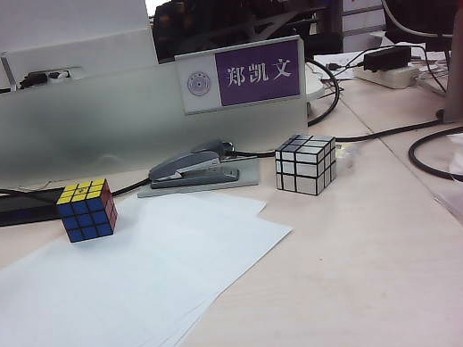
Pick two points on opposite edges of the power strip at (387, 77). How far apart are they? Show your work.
Real size ≈ 12.7 cm
Endpoints: (359, 78), (417, 77)
Size in pixels = sqrt((417 - 359)^2 + (78 - 77)^2) = 58 px
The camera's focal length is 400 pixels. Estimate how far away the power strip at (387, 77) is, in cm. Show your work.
Depth = focal length * real size / size in pixels = 400 * 12.7 / 58 = 87.6 cm
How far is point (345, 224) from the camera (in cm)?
44.6
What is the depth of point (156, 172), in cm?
60.2
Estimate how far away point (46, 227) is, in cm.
57.6
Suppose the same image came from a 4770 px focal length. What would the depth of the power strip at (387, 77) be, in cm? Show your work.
Depth = focal length * real size / size in pixels = 4770 * 12.7 / 58 = 1044.5 cm
